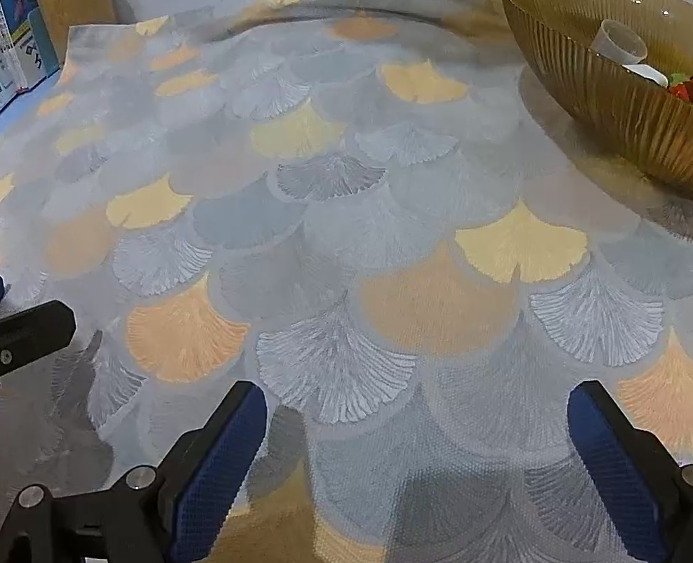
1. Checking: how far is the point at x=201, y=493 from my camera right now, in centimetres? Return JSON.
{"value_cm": 7.6}
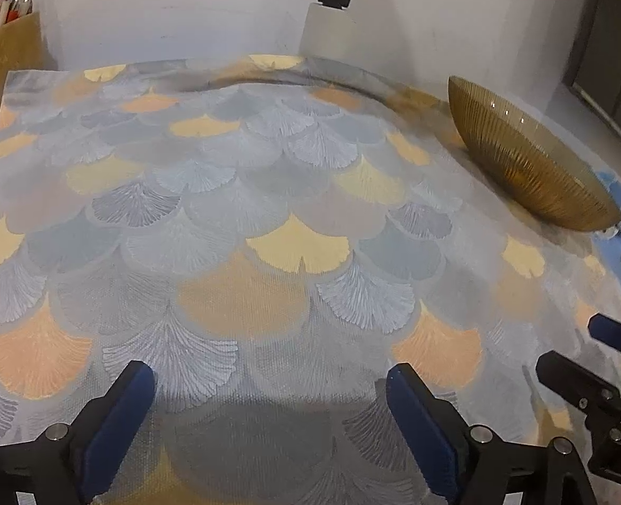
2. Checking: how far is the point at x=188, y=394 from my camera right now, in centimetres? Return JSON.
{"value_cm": 10.6}
